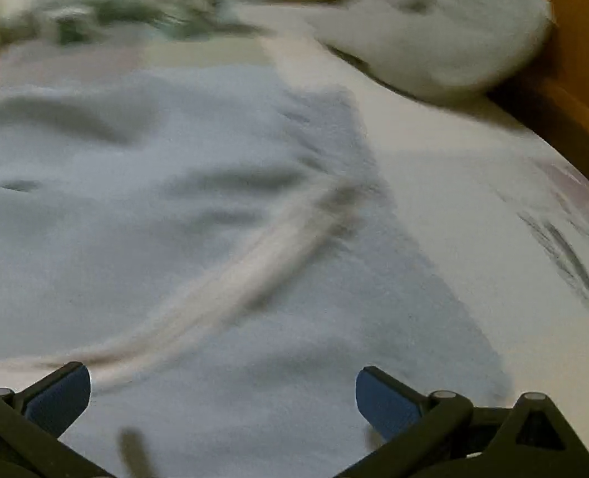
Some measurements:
**Say which is nearer to the lens: point (x=477, y=21) or point (x=327, y=306).**
That would be point (x=327, y=306).

**Say which is nearer to the lens: point (x=163, y=355) or point (x=300, y=256).**
That would be point (x=163, y=355).

**Say which is nearer to the lens: point (x=141, y=147) or point (x=216, y=27).**
That would be point (x=141, y=147).

**Taking 4.8 cm as the threshold, is point (x=75, y=372) beyond it from the camera?**
yes

**Let me check the distance from point (x=216, y=27) to point (x=141, y=147).**
My estimate is 41.4 cm.

**Work out how far point (x=75, y=372) is from point (x=477, y=21).**
~53.1 cm

**Distance, point (x=300, y=256) to point (x=327, y=306)?**
My estimate is 3.2 cm.

